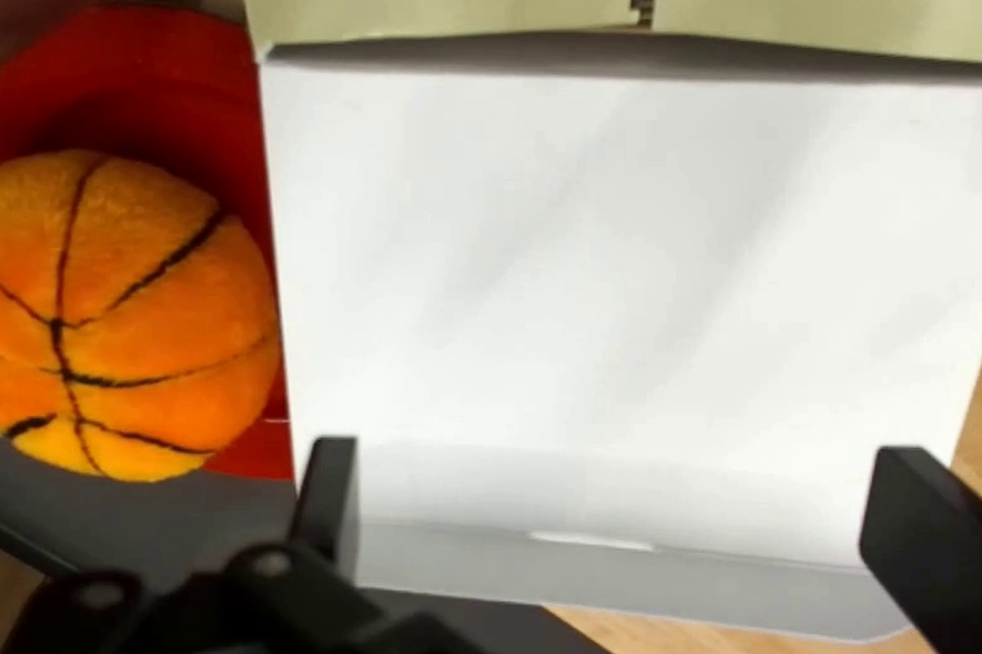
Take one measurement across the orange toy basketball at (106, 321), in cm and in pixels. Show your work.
True span ≈ 12.6 cm
Edge pixels: (74, 469), (142, 164)
Span in the image = √((142 − 74)² + (469 − 164)²) = 312 px
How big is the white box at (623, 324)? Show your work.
True span ≈ 15.4 cm
Edge pixels: (280, 292), (981, 359)
Span in the image = √((981 − 280)² + (359 − 292)²) = 704 px
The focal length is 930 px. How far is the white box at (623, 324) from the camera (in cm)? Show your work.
Distance from the camera = focal length × true span ÷ span in the image = 930 × 15.4 ÷ 704 = 20.3 cm
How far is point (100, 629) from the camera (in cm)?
9.9
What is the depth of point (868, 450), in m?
0.213
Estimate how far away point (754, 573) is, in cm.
23.4
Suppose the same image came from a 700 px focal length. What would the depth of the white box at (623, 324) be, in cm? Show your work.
Distance from the camera = focal length × true span ÷ span in the image = 700 × 15.4 ÷ 704 = 15.3 cm
